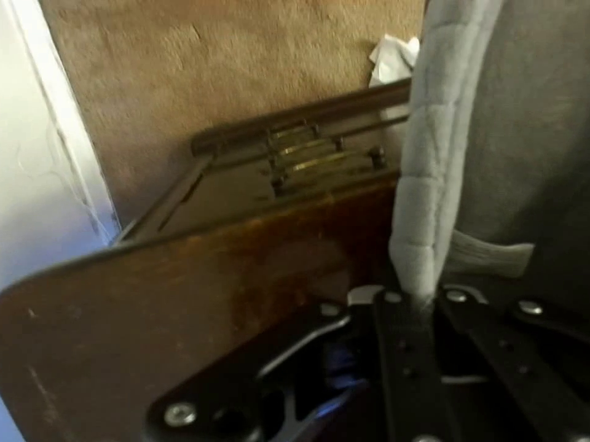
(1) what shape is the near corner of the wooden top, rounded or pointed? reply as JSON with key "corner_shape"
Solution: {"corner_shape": "rounded"}
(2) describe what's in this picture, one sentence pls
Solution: A tilted wrist-camera view of a dark brown wooden piece of furniture with brass-toned handles on a brown carpet, with grey quilted-edge fabric on the right and the black gripper at the bottom.
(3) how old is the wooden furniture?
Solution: Can't tell from the photo.
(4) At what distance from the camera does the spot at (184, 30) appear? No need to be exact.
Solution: 890mm
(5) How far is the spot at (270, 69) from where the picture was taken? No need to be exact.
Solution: 915mm
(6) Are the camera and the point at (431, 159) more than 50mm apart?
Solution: Yes
